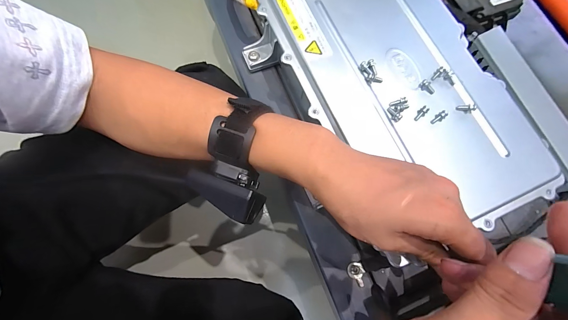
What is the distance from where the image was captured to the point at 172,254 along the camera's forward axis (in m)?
0.590

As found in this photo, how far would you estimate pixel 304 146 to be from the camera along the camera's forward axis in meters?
0.197

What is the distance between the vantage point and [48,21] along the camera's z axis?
20.5cm

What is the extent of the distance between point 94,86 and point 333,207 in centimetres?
22.2

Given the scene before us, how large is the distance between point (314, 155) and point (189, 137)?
107 millimetres

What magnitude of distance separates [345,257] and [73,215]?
0.326 metres

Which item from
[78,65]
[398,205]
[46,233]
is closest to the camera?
[398,205]

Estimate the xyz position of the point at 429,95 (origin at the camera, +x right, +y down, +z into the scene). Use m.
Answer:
(0.149, -0.067, 0.275)

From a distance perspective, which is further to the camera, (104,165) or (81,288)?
(81,288)

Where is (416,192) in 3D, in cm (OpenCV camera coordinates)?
(8.4, 2.0, 17.0)

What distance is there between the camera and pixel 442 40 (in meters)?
0.300

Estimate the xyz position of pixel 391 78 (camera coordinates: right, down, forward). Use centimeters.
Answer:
(11.3, -8.5, 28.0)

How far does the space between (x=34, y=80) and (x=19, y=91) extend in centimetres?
1.2

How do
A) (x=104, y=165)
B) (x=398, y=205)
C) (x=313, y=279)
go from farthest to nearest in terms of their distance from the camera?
(x=313, y=279) → (x=104, y=165) → (x=398, y=205)

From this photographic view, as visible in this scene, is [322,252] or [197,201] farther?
[197,201]

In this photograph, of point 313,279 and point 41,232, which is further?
point 313,279

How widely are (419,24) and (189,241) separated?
0.581m

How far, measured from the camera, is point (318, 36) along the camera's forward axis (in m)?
0.288

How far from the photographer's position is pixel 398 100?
26.7 centimetres

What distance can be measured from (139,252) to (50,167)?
363 mm

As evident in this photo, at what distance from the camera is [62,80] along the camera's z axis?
0.208 m

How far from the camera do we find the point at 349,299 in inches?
11.60

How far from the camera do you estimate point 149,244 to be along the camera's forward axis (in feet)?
1.968
